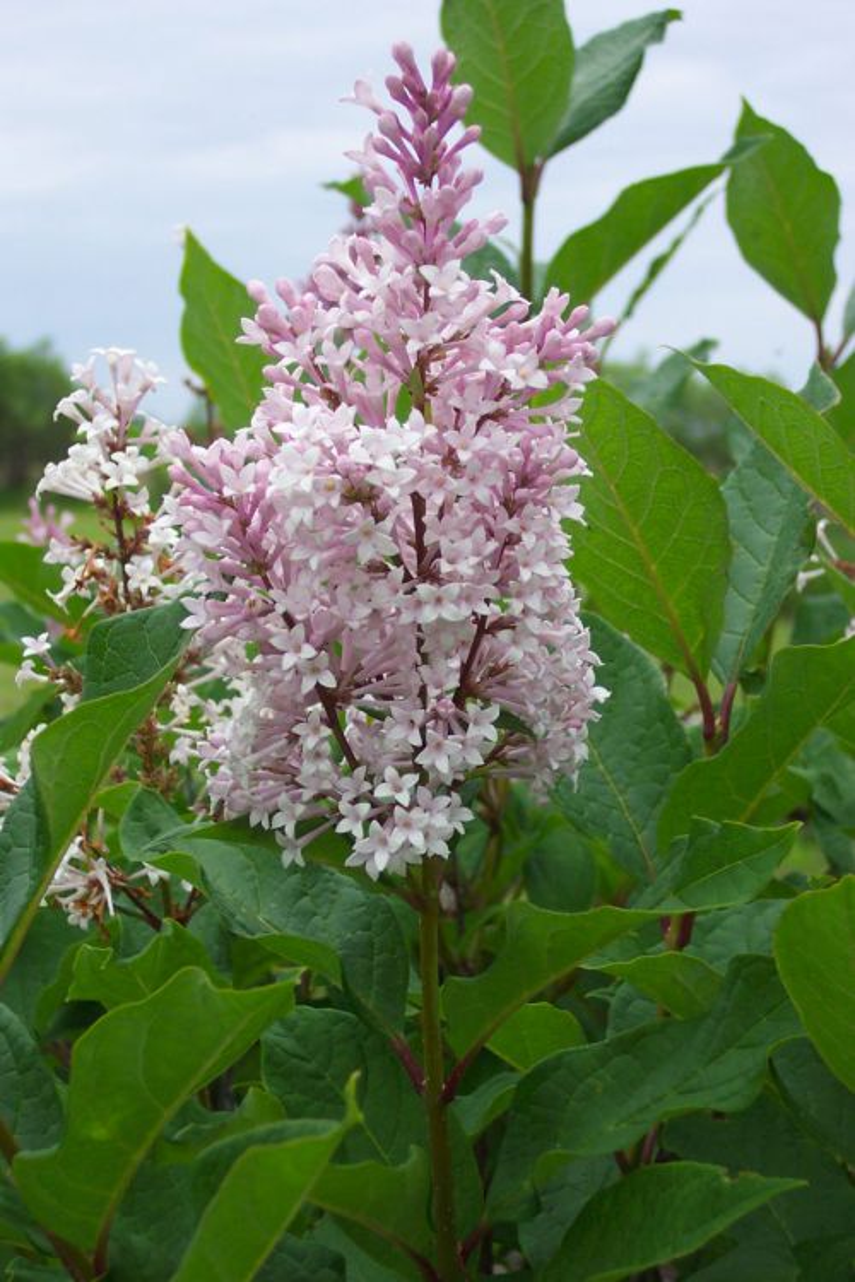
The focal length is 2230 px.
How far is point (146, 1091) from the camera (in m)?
0.50
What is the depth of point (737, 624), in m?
0.67
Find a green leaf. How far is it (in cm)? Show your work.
Position in the image: (645, 1077)
Edges: (491, 1187), (789, 1002)
Span in pixels = √((789 - 491)² + (1187 - 1002)²) = 351 px
Actual span ≈ 8.5 cm
Distance from the camera = focal length · actual span / span in pixels = 2230 · 8.5 / 351 = 54.0 cm
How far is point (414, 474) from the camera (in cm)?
50.4
